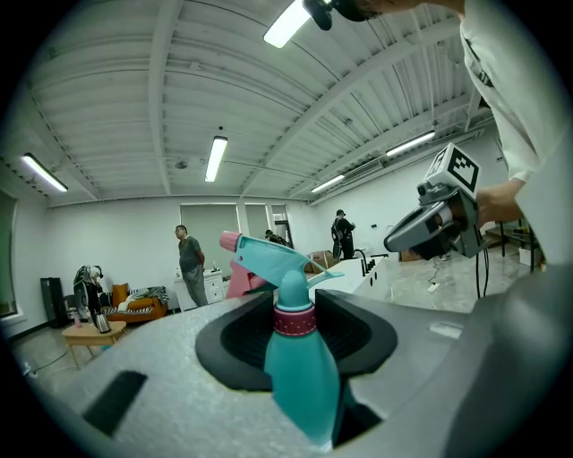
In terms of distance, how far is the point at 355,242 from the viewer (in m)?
4.569

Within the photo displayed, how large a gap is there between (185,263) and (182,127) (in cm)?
209.3

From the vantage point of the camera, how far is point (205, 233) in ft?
10.726

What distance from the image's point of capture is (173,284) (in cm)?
239.8

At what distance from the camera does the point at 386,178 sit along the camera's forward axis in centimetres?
352.3

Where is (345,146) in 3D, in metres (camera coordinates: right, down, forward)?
(1.264, -1.832, 2.650)

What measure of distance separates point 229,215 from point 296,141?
106.75 inches

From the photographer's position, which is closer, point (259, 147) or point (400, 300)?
point (400, 300)

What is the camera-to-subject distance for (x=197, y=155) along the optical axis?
6.554 feet

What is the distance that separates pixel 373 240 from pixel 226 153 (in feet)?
15.625

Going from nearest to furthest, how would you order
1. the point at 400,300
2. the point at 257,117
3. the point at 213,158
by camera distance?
the point at 400,300 < the point at 257,117 < the point at 213,158

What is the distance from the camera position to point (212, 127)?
1558mm

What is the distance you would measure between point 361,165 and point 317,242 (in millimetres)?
3335

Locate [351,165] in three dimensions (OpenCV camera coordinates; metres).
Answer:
(1.835, -1.812, 3.572)

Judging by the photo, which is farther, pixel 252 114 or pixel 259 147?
pixel 259 147

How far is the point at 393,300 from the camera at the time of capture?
1464mm

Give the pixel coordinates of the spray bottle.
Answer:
(302, 385)

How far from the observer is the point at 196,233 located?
311.7 centimetres
